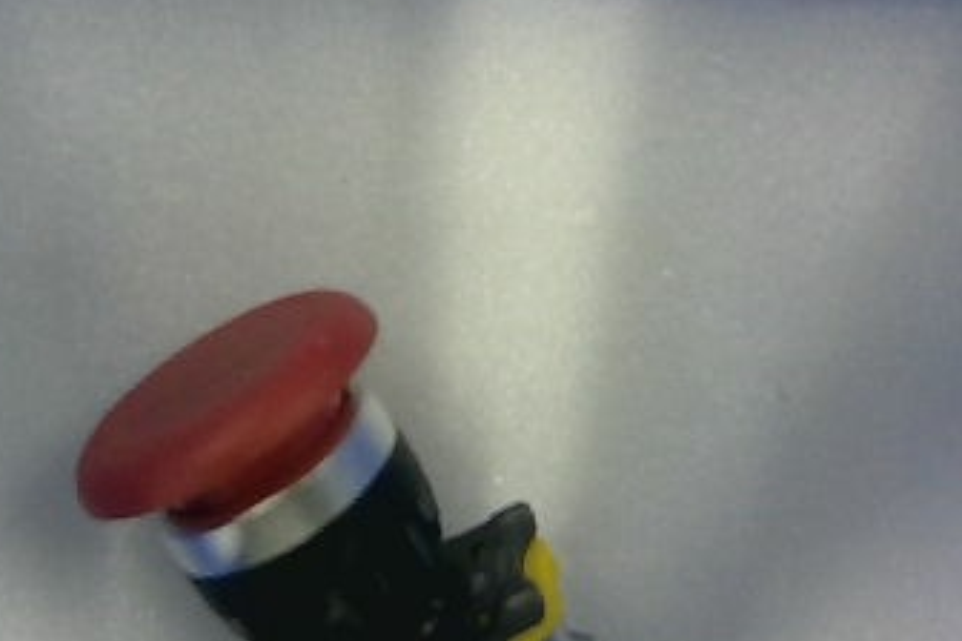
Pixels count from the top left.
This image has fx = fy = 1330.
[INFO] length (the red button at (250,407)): 4 cm.
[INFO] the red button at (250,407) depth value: 14 cm.
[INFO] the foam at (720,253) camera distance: 17 cm.
